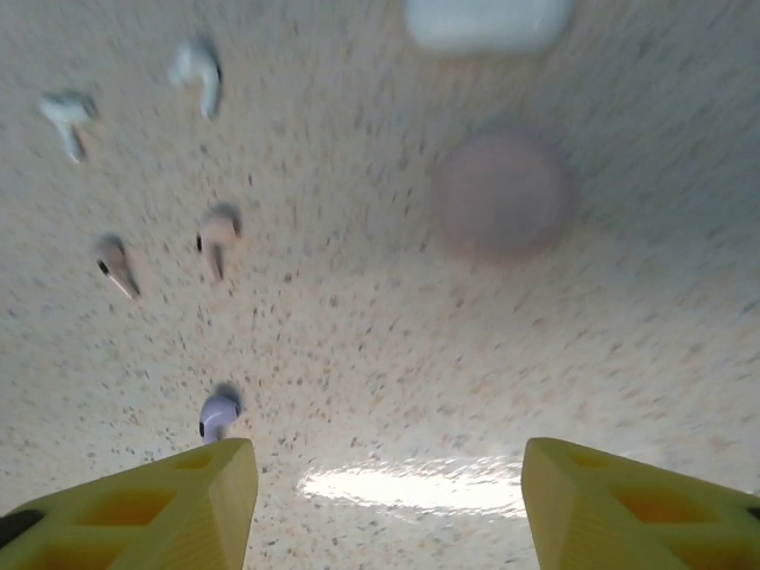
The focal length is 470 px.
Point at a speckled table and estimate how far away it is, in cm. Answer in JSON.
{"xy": [392, 344], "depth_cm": 19.5}
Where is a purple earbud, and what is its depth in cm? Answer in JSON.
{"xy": [217, 413], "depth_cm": 21.4}
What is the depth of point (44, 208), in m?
0.25
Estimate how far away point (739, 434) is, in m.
0.16
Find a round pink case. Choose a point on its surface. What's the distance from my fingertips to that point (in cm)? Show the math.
Where the fingertips would meet: pixel (388, 462), depth ≈ 9.3 cm
Round pink case: pixel (504, 197), depth ≈ 17.8 cm
Forward = object depth - fingertip depth = 17.8 - 9.3 = 8.5 cm
Right of the fingertips ≈ 4.6 cm
Down from the fingertips ≈ -7.0 cm
Total distance = √(forward² + right² + down²) = √(8.5² + 4.6² + (-7.0)²) = 11.9 cm
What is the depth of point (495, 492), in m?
0.18
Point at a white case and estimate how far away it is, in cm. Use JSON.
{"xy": [487, 21], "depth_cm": 15.8}
